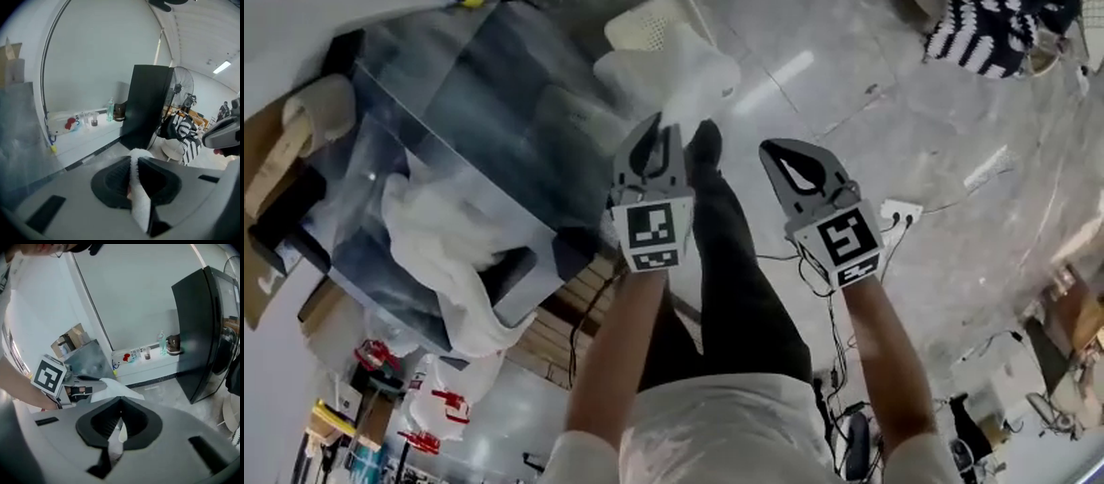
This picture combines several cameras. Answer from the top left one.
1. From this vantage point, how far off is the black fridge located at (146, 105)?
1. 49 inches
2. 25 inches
2.
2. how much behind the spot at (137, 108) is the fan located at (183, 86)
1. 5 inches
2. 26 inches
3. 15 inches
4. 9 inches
4.
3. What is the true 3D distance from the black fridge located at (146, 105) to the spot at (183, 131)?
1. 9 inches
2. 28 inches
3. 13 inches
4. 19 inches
4.
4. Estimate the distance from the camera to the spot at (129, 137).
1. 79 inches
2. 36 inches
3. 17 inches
2.
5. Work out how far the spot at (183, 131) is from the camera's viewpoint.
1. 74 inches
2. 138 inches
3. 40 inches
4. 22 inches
4.
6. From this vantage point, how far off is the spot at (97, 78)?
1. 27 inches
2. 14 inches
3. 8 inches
1.
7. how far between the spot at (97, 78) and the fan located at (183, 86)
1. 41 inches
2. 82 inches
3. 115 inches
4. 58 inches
4.
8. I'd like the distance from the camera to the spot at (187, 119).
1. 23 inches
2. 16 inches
1.
